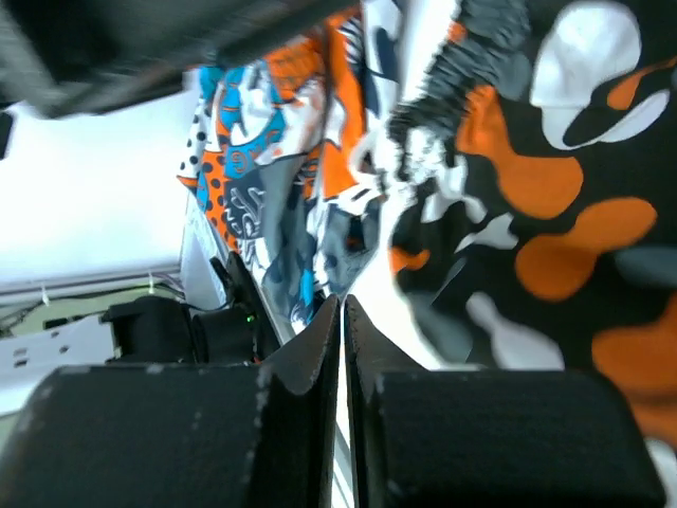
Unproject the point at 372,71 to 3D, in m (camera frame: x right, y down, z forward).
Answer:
(0.018, -0.097, 0.236)

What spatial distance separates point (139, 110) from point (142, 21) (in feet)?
1.817

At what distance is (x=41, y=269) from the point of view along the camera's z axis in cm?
69.5

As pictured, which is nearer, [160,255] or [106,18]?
[106,18]

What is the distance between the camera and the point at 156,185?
26.89 inches

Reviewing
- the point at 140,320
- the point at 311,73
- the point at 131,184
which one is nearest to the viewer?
the point at 311,73

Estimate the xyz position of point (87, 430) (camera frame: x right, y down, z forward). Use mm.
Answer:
(-20, 15, 32)

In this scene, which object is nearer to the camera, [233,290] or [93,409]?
[93,409]

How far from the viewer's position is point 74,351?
347 millimetres

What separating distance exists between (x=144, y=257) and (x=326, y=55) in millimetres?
676

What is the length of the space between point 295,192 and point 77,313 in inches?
25.17

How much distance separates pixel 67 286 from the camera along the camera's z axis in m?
0.726

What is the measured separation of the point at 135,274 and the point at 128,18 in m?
0.787

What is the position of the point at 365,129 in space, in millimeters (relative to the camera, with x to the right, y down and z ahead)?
(14, -66, 244)

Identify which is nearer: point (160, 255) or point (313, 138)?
point (313, 138)

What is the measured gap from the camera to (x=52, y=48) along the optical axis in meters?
0.097

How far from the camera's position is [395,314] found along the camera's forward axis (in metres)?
0.264

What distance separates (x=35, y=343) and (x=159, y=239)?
447 mm

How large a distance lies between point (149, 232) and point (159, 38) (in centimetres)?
72.3

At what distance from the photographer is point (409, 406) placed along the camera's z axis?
3.3 cm

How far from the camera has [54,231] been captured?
2.150ft

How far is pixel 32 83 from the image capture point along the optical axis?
9.7 cm

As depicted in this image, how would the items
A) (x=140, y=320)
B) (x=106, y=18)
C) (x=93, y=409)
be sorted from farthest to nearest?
(x=140, y=320), (x=106, y=18), (x=93, y=409)
